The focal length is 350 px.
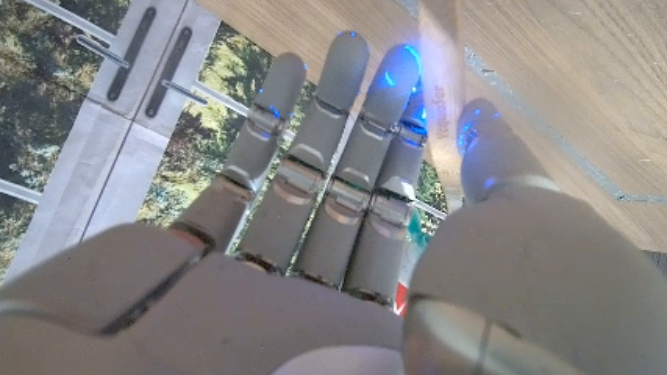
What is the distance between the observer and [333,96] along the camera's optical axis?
129mm

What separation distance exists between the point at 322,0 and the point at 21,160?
0.39m

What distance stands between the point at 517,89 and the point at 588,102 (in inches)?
2.55

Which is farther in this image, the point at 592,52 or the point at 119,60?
the point at 119,60

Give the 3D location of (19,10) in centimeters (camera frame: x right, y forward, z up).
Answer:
(-35.9, 42.1, 18.8)

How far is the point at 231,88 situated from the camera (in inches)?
20.25

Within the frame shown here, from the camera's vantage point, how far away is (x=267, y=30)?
0.47 m

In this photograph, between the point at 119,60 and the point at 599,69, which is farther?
the point at 119,60

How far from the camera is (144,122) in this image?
0.47 m

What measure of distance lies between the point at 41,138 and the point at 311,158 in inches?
17.90

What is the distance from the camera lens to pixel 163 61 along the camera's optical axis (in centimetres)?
47.8

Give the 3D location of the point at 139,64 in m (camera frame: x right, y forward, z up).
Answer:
(-0.250, 0.467, 0.146)

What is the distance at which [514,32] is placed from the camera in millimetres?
300

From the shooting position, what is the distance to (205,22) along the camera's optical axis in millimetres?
500

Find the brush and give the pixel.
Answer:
(441, 19)

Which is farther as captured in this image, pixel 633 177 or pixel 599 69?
pixel 633 177

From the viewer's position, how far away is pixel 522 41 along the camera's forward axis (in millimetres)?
306

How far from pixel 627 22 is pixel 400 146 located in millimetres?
242
